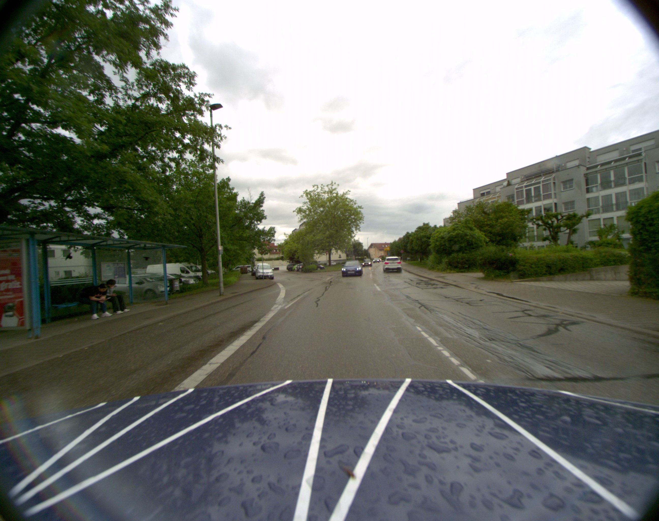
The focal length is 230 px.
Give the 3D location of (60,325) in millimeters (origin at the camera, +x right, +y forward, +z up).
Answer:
(-7761, 6653, -1801)

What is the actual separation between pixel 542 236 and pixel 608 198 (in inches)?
278

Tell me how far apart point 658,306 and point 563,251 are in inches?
361

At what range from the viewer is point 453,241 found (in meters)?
19.4

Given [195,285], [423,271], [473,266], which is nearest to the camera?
[195,285]

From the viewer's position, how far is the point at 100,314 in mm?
7103

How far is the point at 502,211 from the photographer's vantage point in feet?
82.5

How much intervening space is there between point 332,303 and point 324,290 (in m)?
3.98

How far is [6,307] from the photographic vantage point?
5.11 m

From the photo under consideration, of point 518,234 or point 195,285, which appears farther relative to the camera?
point 518,234

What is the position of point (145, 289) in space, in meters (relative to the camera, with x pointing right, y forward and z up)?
(-11.00, 13.71, -1.54)

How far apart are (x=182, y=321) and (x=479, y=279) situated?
47.7ft

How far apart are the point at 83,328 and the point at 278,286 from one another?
10225 millimetres

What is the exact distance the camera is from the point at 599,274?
12985 millimetres

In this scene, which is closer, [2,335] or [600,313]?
[2,335]

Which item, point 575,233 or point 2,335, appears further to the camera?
point 575,233

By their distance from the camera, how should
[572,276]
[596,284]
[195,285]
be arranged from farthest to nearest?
[195,285] > [572,276] > [596,284]

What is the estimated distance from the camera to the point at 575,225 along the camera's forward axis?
24295 mm

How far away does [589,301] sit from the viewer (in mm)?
6908

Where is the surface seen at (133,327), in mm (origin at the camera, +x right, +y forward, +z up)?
(-5309, 6222, -1722)

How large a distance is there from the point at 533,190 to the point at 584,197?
5.15m

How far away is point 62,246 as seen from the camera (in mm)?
6388

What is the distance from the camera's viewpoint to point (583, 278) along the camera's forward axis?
12.7 m
